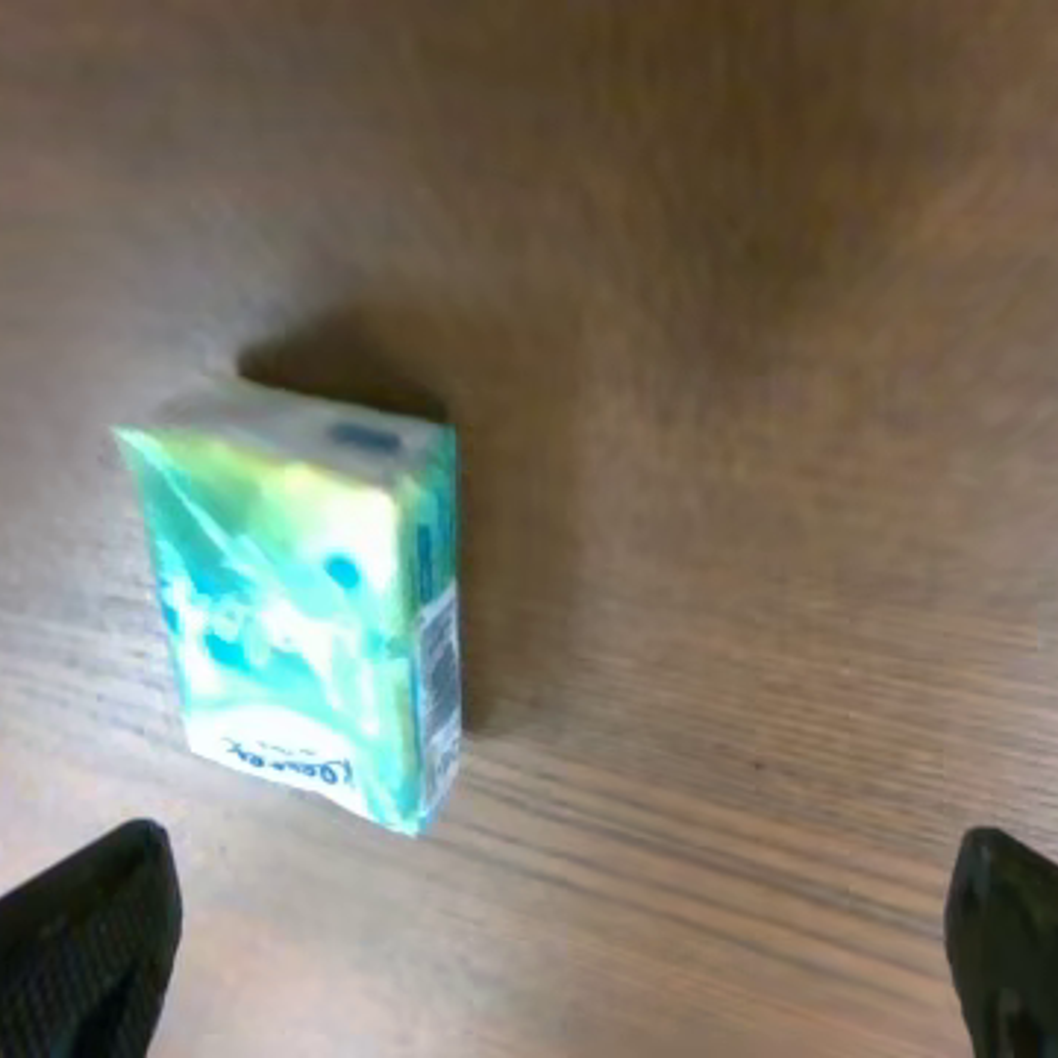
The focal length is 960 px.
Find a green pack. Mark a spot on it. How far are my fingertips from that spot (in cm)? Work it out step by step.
Where the fingertips would meet: pixel (556, 875), depth ≈ 9.5 cm
Green pack: pixel (295, 486), depth ≈ 14.2 cm
Ahead = object depth - fingertip depth = 14.2 - 9.5 = 4.7 cm
Right of the fingertips ≈ -3.9 cm
Down from the fingertips ≈ -4.1 cm
Straight-line distance = √(ahead² + right² + down²) = √(4.7² + (-3.9)² + (-4.1)²) = 7.4 cm
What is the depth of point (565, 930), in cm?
20.8
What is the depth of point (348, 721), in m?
0.161
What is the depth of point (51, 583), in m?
0.229
